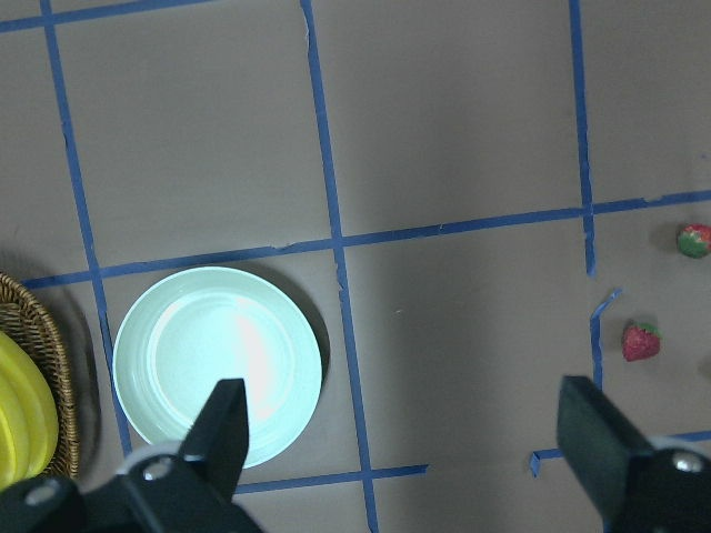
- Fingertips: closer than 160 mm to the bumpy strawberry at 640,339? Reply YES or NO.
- NO
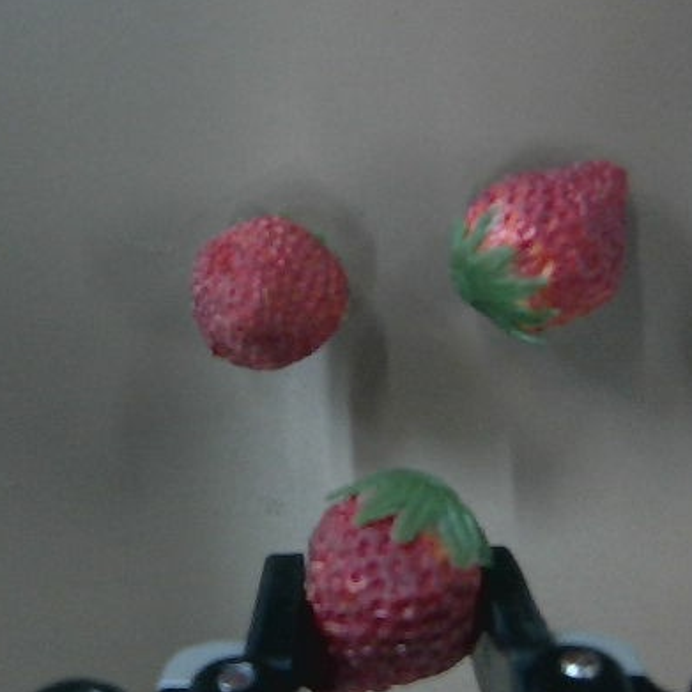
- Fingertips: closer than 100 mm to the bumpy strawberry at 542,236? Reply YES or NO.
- YES
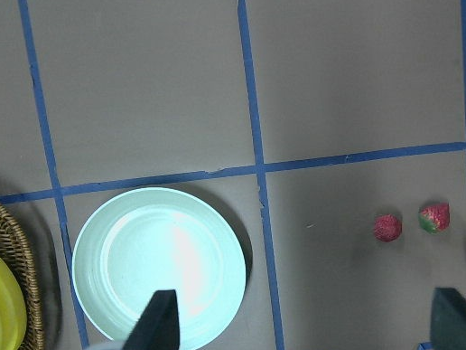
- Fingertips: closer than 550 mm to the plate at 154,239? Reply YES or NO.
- YES
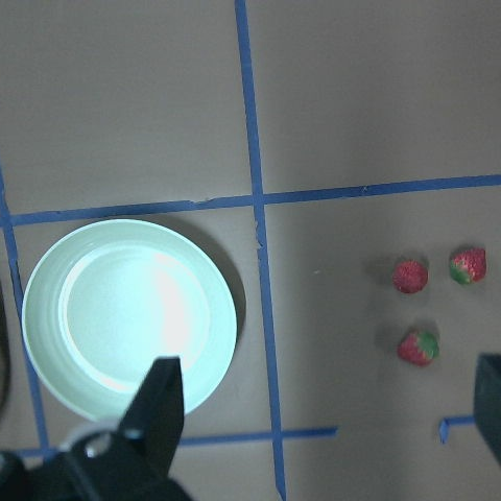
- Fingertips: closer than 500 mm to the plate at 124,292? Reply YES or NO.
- YES
